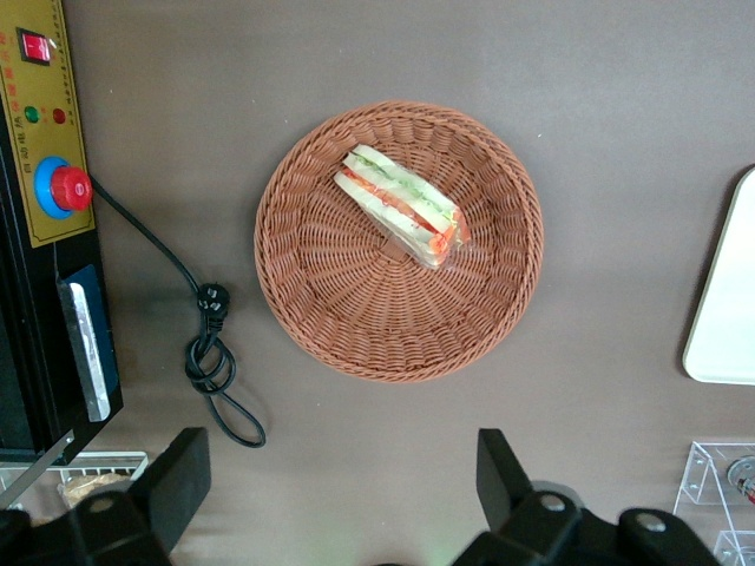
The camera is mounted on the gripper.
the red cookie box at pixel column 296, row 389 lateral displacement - Red cookie box not found
